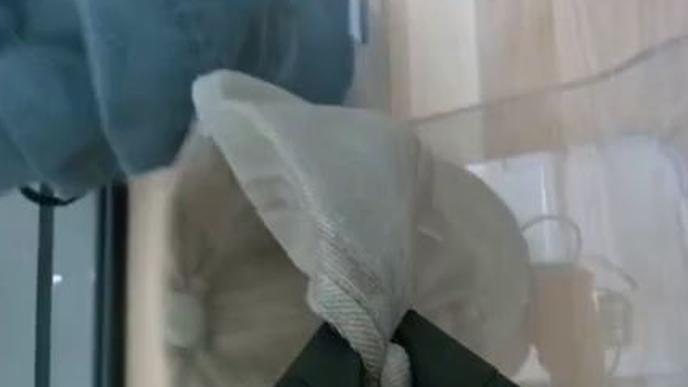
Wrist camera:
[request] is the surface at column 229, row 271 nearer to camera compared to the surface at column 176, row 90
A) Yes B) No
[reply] A)
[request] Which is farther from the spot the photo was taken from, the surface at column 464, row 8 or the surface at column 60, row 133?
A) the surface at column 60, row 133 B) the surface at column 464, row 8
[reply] B)
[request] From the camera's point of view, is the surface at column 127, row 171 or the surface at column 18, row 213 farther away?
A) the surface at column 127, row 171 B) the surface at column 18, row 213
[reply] B)
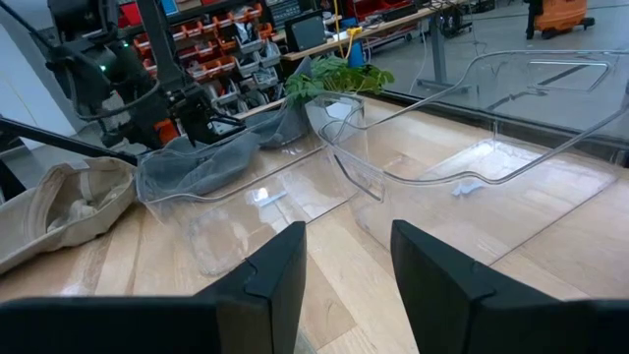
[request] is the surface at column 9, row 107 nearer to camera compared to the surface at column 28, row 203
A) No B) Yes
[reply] A)
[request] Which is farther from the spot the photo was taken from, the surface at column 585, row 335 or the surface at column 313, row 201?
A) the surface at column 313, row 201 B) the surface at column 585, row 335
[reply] A)
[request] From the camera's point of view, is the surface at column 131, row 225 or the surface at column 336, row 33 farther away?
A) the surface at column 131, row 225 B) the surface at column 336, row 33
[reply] B)
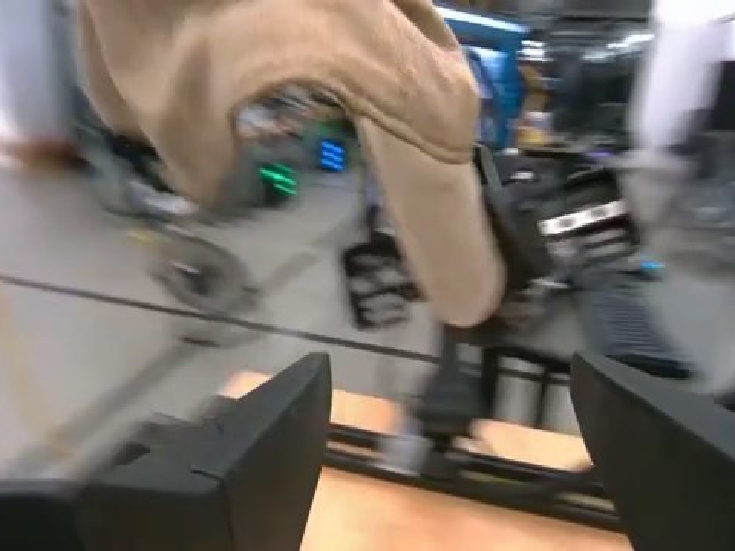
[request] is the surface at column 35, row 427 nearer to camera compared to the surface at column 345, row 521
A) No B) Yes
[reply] A)
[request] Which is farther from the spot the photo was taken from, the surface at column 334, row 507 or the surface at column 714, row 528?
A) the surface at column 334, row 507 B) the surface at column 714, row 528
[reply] A)
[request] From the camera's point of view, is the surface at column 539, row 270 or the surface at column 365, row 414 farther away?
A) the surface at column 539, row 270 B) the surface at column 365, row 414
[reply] B)
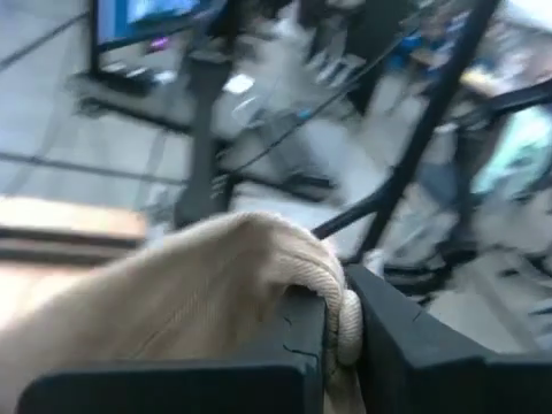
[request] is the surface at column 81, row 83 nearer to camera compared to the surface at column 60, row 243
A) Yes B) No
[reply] B)
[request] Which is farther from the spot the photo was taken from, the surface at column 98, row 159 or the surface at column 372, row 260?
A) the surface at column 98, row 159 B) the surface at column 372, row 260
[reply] A)
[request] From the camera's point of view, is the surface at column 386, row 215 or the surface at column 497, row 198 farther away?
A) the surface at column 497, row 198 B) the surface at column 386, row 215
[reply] A)
